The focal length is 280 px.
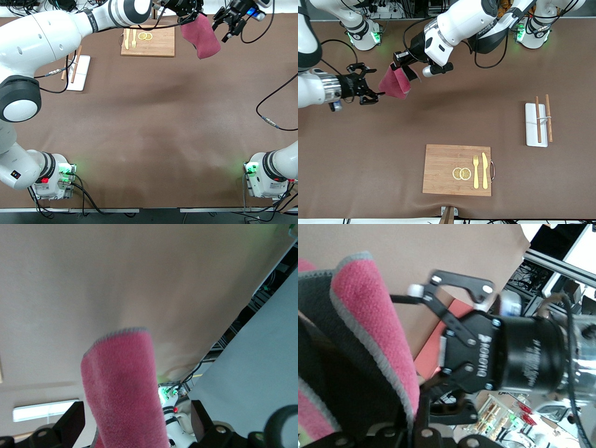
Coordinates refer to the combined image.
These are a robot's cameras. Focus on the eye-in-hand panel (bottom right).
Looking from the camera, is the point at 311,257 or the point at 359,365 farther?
the point at 311,257

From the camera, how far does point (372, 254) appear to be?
25.33 inches

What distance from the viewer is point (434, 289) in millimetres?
247

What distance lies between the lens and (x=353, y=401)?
153 millimetres

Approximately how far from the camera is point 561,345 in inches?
9.49

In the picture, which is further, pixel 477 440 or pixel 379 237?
pixel 379 237

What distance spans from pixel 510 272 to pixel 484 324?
3.480 ft

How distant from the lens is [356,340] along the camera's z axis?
0.15 m

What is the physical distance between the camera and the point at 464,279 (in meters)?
0.25

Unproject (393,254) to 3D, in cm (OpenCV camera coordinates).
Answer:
(-13.6, -20.9, 69.3)

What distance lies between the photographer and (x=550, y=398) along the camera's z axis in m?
0.26

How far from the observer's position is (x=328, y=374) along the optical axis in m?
0.15

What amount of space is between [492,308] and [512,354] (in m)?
0.08

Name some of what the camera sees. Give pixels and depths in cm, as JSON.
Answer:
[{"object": "cloth", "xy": [373, 329], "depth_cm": 12.5}]

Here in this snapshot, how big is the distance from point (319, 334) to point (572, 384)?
19.3 cm

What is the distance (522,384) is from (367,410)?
14.4cm

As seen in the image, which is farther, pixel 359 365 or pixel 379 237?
pixel 379 237

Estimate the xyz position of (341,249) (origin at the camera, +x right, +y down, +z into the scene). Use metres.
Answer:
(-0.229, -0.187, 0.576)
